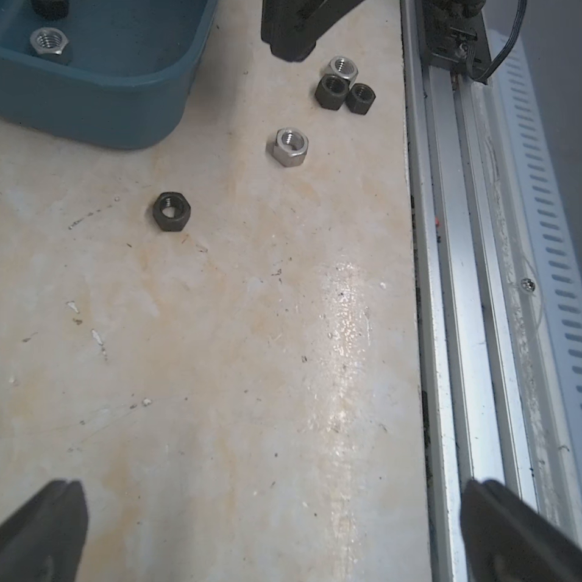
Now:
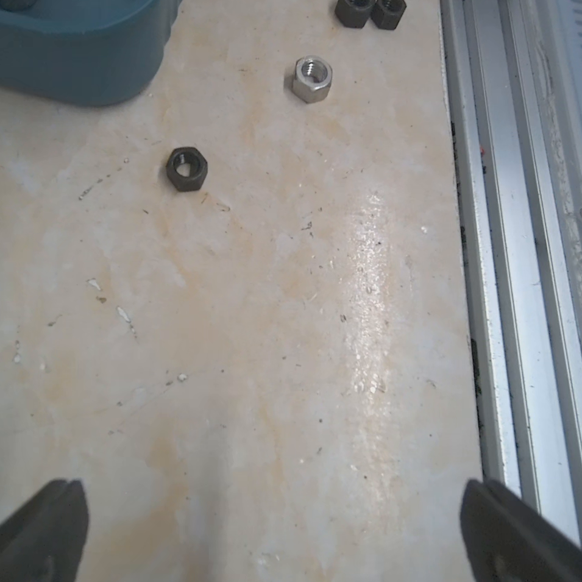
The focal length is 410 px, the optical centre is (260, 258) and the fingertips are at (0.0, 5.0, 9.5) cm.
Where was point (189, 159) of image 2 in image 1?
[174, 203]
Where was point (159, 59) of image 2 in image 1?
[179, 117]
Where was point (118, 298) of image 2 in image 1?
[94, 322]
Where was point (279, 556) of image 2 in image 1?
out of view
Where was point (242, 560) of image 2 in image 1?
out of view
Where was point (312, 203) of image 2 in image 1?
[283, 252]
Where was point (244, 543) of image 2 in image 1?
[191, 573]
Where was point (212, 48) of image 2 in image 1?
[205, 113]
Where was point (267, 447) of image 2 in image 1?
[223, 476]
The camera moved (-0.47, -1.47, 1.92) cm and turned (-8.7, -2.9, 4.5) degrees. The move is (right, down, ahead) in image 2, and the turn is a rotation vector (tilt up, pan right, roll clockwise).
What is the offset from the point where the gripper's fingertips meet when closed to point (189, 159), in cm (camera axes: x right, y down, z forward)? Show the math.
Match in image 1: (174, 203)
Lens distortion: small, but non-square pixels can throw off triangulation
Depth by eye ≈ 22.8 cm
Right of the camera ≈ -4.0 cm
Down from the camera ≈ -5.2 cm
Offset = (right, down, depth) − fingertips = (-4.0, -5.2, 22.8) − (0.0, 5.0, 9.5) = (-4.0, -10.2, 13.3) cm
Would closing now pinch that exact spot? no
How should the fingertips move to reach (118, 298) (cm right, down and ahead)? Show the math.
Match in image 1: (94, 322)
Lens distortion: small, but non-square pixels can throw off triangulation
Depth by eye ≈ 20.7 cm
Right of the camera = (x − centre x) × depth / focal length = (118 − 260) × 20.7 / 410 = -7.2 cm
Down from the camera = (y − centre y) × depth / focal length = (298 − 258) × 20.7 / 410 = 2.0 cm
Offset = (right, down, depth) − fingertips = (-7.2, 2.0, 20.7) − (0.0, 5.0, 9.5) = (-7.2, -3.0, 11.2) cm
Would closing now pinch that exact spot? no
